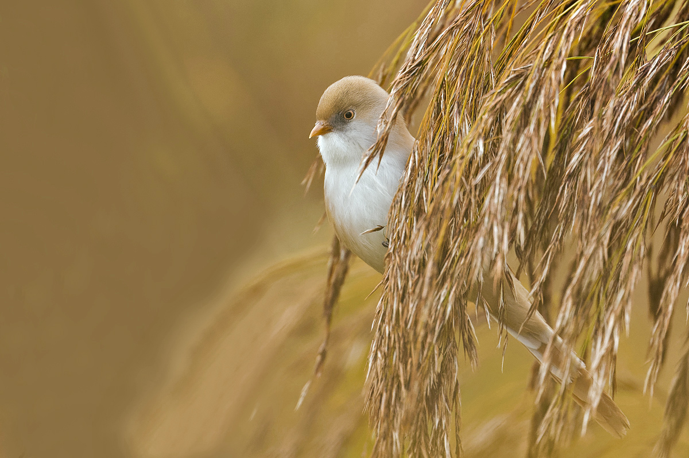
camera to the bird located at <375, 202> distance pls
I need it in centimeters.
The range from the camera to the bird located at <375, 202> is 21.5 centimeters.
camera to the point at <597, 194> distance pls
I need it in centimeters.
The range from the camera to the point at <597, 194> is 16.2 centimeters.
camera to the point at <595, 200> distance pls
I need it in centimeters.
The range from the camera to the point at <595, 200> is 16.1 centimeters.
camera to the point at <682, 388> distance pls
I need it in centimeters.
The range from the camera to the point at <682, 388> is 18.1 centimeters.
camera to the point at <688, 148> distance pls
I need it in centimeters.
The range from the camera to the point at <688, 148> is 16.0 centimeters.
